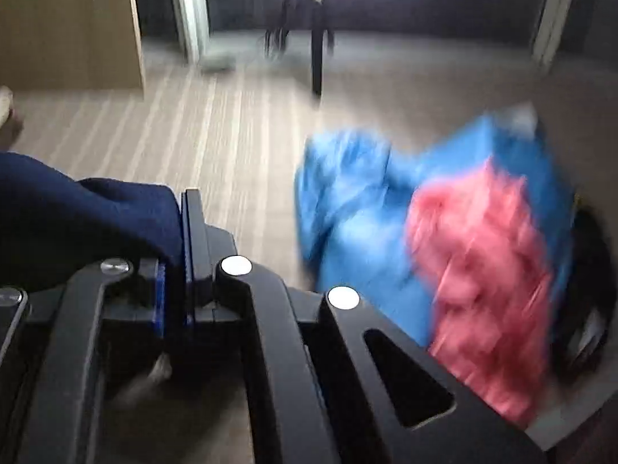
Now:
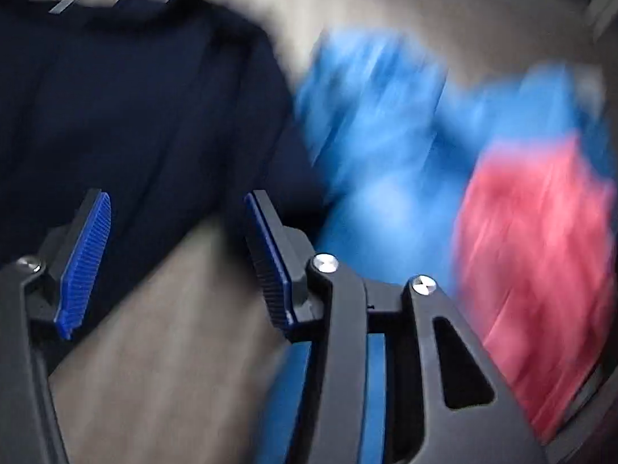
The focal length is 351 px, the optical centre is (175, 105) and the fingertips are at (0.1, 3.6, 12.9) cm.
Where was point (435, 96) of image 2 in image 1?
[385, 158]
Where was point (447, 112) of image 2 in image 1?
[396, 167]
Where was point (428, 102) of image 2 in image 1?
[380, 163]
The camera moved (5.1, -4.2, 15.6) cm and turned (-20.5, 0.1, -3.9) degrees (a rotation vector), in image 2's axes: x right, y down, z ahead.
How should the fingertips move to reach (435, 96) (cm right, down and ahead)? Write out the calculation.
Match in image 1: (385, 158)
Lens distortion: too large to triangulate
Depth by eye ≈ 21.8 cm
Right of the camera ≈ 20.4 cm
Down from the camera ≈ -0.7 cm
From the fingertips = (right, down, depth) - fingertips = (20.4, -0.7, 21.8) - (0.1, 3.6, 12.9) = (20.3, -4.3, 8.9) cm
Is that point where the fingertips would close? no
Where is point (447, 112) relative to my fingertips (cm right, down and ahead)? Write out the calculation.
Match in image 1: (396, 167)
Lens distortion: too large to triangulate
Depth by eye ≈ 20.8 cm
Right of the camera ≈ 20.8 cm
Down from the camera ≈ 0.6 cm
From the fingertips = (right, down, depth) - fingertips = (20.8, 0.6, 20.8) - (0.1, 3.6, 12.9) = (20.7, -3.0, 7.9) cm
Is that point where the fingertips would close? no
